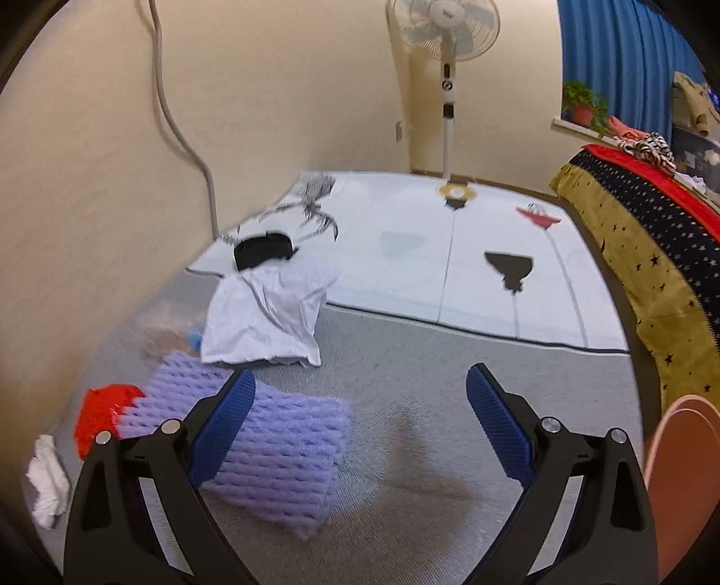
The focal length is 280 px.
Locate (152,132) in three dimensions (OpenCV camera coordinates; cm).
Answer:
(-22.1, -17.5, 19.3)

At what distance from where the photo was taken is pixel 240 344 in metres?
0.166

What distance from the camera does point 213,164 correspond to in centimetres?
29.3

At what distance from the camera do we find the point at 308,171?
0.508m

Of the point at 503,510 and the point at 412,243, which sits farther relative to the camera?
the point at 412,243

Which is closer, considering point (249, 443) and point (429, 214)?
point (249, 443)

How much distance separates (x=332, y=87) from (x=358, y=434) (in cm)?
65.9

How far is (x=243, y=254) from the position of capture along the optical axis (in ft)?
0.888

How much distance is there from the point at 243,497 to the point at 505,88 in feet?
5.074

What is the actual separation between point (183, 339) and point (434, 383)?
0.207m

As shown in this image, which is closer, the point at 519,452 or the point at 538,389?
the point at 519,452

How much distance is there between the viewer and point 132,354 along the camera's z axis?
0.615 ft

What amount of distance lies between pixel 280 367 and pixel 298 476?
0.270ft

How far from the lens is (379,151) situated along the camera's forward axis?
0.872 metres

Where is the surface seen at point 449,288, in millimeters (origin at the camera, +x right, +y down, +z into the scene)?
(80, -7, 236)

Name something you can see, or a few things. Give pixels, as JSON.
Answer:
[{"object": "lilac foam net sleeve", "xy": [266, 450]}]

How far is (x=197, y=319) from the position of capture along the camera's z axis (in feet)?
0.730

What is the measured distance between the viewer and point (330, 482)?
0.119 metres
